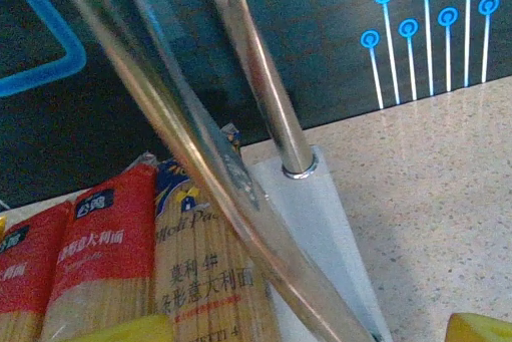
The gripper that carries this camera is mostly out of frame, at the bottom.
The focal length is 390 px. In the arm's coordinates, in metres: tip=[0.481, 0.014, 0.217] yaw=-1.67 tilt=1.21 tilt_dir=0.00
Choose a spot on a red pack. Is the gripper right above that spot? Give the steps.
Red pack: at (108, 242)
Going straight down, the gripper lands: below the picture
Error right in the picture ≈ -0.174 m
Error up in the picture ≈ 0.123 m
Picture right, in the arm's axes = (cos(yaw), sin(yaw)) = (cos(-1.67), sin(-1.67)) = (-0.099, -0.995)
Picture up, in the arm's axes = (-sin(yaw), cos(yaw)) = (0.995, -0.099)
Move = error right · picture right + error up · picture up = -0.174 · (-0.099, -0.995) + 0.123 · (0.995, -0.099) = (0.140, 0.161) m
Goal = tip + move = (0.481, 0.014) + (0.140, 0.161) = (0.621, 0.175) m
Distance to move = √(0.140² + 0.161²) = 0.213 m
Lined up (within 0.02 m)? 0.213 ≥ 0.02, so no
